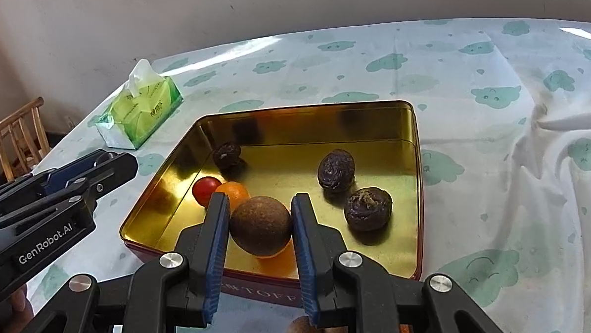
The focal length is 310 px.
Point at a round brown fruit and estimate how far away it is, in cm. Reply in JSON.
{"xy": [260, 224], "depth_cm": 10.6}
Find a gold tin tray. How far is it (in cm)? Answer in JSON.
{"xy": [285, 143], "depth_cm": 33.8}
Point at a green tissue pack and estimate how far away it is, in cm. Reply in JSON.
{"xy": [147, 99], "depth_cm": 46.6}
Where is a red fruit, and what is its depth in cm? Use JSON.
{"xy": [205, 182], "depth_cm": 29.0}
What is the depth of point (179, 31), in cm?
92.2
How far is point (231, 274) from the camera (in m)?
0.176
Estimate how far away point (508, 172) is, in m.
0.193
